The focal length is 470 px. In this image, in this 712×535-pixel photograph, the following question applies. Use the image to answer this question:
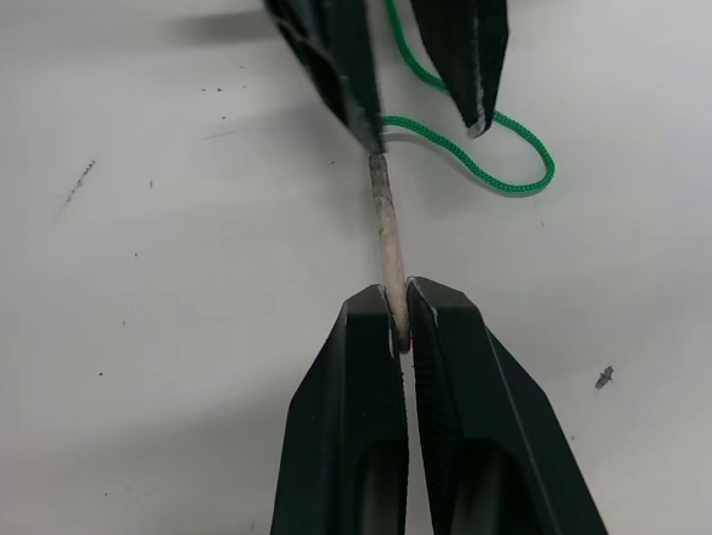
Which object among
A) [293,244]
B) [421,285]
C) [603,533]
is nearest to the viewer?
[603,533]

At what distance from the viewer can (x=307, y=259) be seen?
12.6 centimetres

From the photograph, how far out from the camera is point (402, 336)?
9.3cm

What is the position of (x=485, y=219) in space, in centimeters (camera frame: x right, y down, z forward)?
(3.7, -1.4, 13.6)

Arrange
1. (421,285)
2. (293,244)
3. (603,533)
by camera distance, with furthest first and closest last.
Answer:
(293,244)
(421,285)
(603,533)

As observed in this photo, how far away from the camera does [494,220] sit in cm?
13.6

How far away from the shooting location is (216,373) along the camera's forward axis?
0.380 ft

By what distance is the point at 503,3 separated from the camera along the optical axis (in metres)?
0.10

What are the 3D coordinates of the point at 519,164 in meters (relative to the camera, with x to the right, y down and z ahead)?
(0.050, -0.031, 0.145)

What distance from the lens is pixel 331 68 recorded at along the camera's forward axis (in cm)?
9.5

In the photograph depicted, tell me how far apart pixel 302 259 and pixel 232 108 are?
0.06m

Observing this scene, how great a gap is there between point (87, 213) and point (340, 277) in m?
0.07

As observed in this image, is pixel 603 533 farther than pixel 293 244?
No

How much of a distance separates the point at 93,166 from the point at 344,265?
0.08 m

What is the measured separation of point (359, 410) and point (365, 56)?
6.9 cm

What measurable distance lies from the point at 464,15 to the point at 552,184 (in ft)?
0.21

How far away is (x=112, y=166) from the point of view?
138 millimetres

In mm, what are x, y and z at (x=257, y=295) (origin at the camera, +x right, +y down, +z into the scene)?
(-26, 7, 123)

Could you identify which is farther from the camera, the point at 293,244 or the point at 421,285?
the point at 293,244

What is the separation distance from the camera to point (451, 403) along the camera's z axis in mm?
63

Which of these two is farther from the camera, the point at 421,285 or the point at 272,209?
the point at 272,209

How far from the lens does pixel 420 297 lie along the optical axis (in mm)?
85

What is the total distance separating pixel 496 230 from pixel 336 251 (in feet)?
0.15
